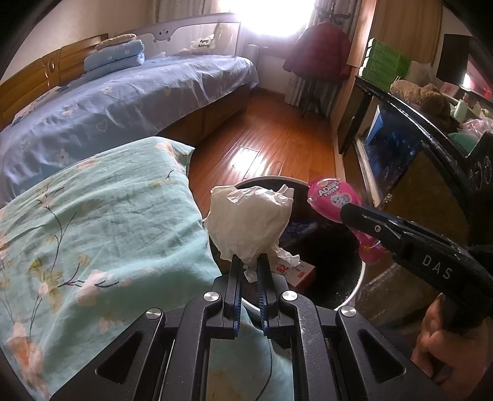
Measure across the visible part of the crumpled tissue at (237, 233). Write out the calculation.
True size: about 4.6 cm
Edges: (209, 236), (284, 230)
Apparent size = sqrt((284 - 209)^2 + (236 - 230)^2) = 75 px
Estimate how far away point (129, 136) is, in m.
0.48
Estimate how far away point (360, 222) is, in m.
0.13
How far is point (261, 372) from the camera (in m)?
0.10
